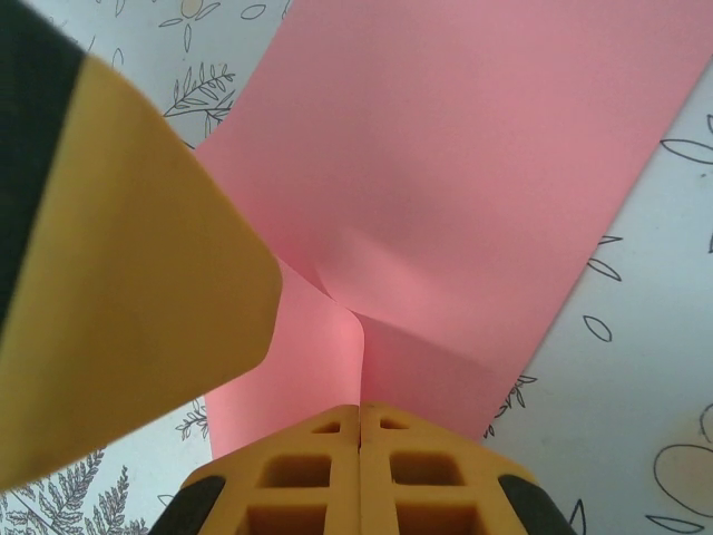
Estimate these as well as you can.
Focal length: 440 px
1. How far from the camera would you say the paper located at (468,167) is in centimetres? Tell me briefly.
The paper located at (468,167) is at a depth of 9.6 cm.
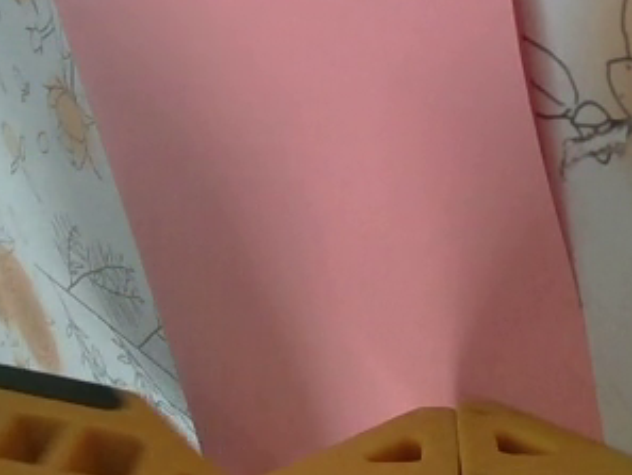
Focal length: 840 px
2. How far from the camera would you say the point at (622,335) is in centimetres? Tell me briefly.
The point at (622,335) is at a depth of 6.9 cm.
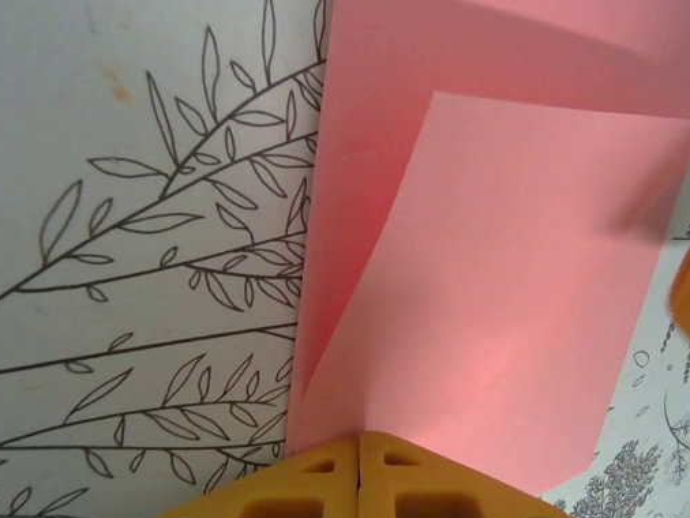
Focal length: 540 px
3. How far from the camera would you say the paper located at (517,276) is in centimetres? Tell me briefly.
The paper located at (517,276) is at a depth of 9.7 cm.
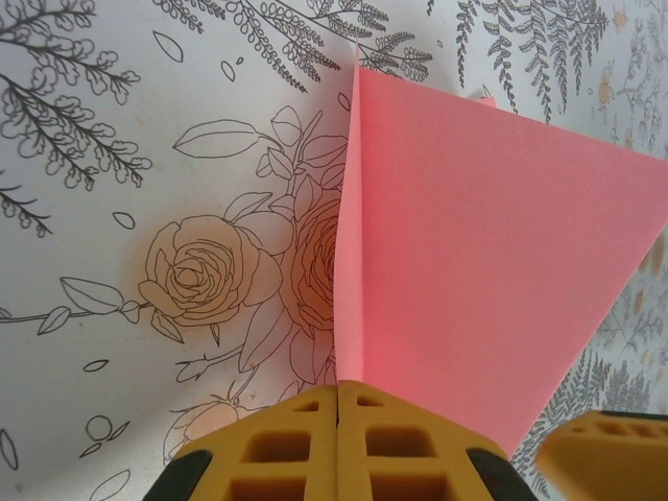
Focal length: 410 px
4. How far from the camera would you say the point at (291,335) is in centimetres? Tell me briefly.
The point at (291,335) is at a depth of 11.3 cm.
